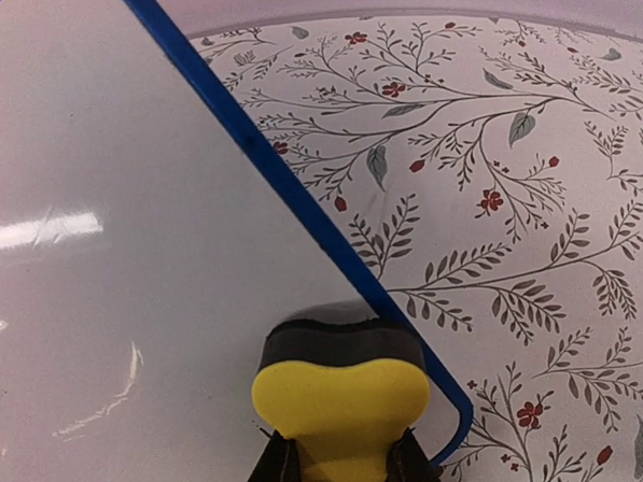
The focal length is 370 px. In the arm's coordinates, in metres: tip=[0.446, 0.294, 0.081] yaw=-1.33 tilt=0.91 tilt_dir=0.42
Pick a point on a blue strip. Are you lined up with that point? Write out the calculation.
Blue strip: pixel (183, 56)
Going straight down, the gripper lands at: (342, 430)
Gap right in the image ≈ -0.018 m
Gap up in the image ≈ 0.072 m
Image right, in the arm's axes = (cos(yaw), sin(yaw)) = (cos(-1.33), sin(-1.33)) = (0.238, -0.971)
Image up, in the arm's axes = (-sin(yaw), cos(yaw)) = (0.971, 0.238)
Move = gap right · image right + gap up · image up = -0.018 · (0.238, -0.971) + 0.072 · (0.971, 0.238) = (0.066, 0.035) m
Goal = tip + move = (0.446, 0.294) + (0.066, 0.035) = (0.512, 0.329) m
Length of the move = √(0.066² + 0.035²) = 0.075 m
Lined up (within 0.02 m)? 0.075 ≥ 0.02, so no
